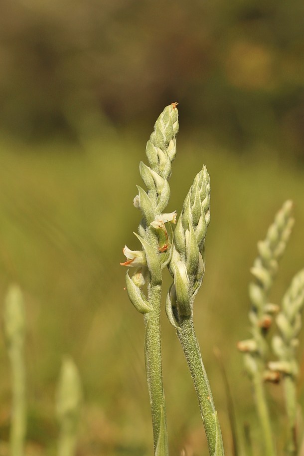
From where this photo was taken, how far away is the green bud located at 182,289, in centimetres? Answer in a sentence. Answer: Seen from the camera, the green bud located at 182,289 lies at a depth of 14.1 cm.
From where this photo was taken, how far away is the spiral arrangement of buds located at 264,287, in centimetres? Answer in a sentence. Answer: Seen from the camera, the spiral arrangement of buds located at 264,287 lies at a depth of 21.5 cm.
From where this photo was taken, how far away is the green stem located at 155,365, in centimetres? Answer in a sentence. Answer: Seen from the camera, the green stem located at 155,365 lies at a depth of 14.2 cm.
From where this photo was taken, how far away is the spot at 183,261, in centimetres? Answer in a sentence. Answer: Seen from the camera, the spot at 183,261 lies at a depth of 14.6 cm.
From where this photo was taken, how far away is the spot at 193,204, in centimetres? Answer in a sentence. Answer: Seen from the camera, the spot at 193,204 lies at a depth of 15.0 cm.
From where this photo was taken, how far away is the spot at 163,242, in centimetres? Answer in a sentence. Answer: Seen from the camera, the spot at 163,242 lies at a depth of 14.6 cm.
